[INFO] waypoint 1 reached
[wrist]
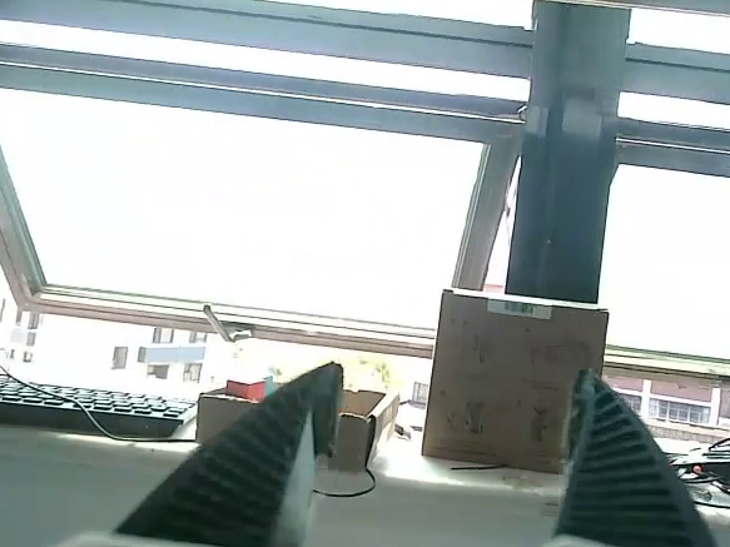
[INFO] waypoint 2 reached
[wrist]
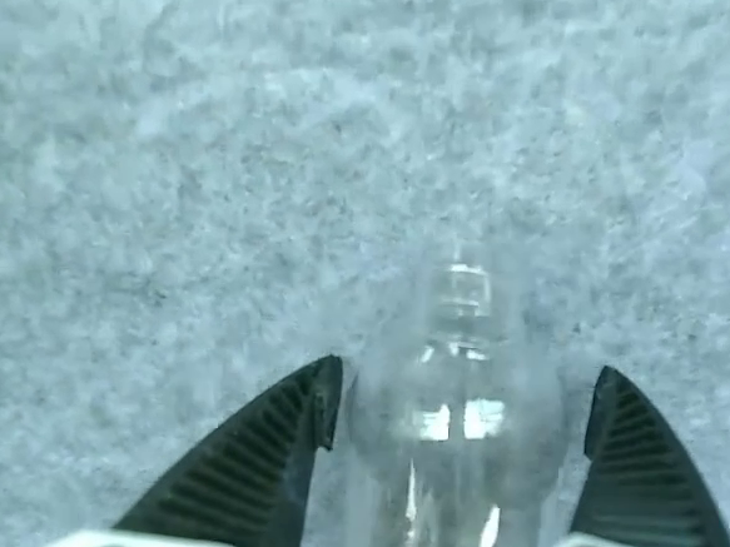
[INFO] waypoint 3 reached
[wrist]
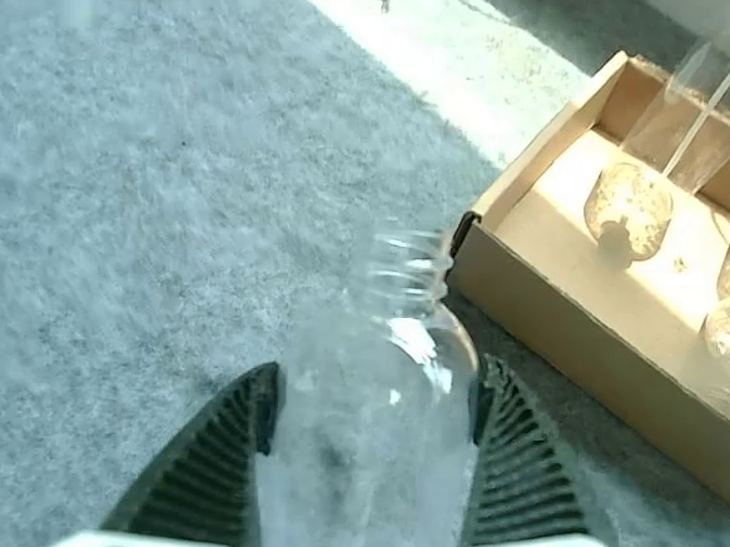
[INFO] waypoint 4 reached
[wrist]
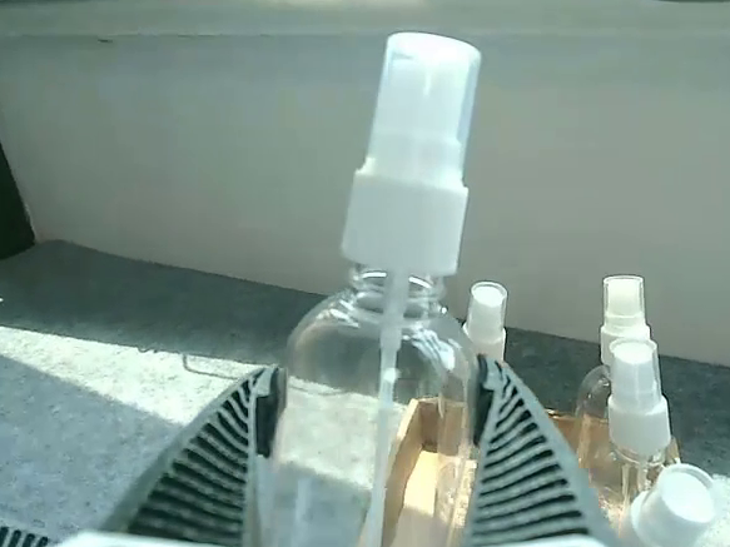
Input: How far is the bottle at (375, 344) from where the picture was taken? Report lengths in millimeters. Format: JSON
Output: {"estimate_mm": 115}
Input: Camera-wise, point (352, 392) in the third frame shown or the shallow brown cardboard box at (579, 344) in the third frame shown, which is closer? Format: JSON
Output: {"estimate": "point (352, 392) in the third frame shown"}
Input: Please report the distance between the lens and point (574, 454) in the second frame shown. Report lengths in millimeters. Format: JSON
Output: {"estimate_mm": 124}
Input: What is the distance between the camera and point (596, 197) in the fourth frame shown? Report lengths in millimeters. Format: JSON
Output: {"estimate_mm": 403}
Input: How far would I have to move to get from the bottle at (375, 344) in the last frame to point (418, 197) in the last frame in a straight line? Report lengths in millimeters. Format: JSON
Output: {"estimate_mm": 31}
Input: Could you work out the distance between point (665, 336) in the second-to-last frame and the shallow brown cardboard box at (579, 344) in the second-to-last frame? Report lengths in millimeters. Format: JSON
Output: {"estimate_mm": 64}
